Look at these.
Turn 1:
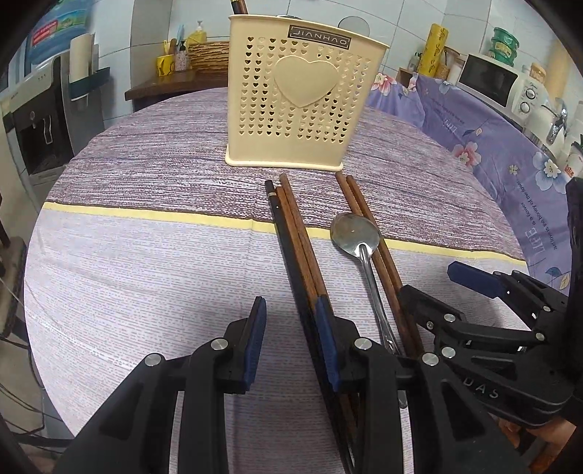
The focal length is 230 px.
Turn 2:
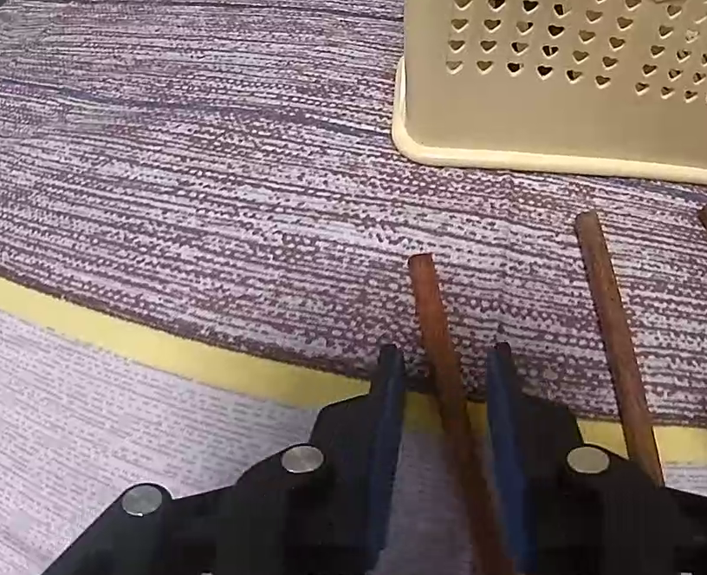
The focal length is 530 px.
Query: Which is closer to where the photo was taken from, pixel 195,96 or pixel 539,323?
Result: pixel 539,323
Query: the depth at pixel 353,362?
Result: ~13.5 cm
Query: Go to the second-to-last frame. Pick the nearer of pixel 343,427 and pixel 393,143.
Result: pixel 343,427
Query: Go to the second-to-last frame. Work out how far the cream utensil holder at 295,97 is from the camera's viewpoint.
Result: ~17.2 cm
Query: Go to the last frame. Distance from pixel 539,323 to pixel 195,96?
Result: ~14.9 cm
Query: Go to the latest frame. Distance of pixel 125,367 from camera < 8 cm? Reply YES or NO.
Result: NO
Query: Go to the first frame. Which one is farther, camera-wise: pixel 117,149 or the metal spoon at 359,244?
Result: pixel 117,149
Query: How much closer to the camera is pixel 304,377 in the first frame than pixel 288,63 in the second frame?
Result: 9.4 cm
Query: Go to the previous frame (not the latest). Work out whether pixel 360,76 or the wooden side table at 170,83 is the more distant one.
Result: the wooden side table at 170,83
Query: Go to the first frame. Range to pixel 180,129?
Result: ~27.1 cm
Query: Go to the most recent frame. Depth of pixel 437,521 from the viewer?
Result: ~11.3 cm
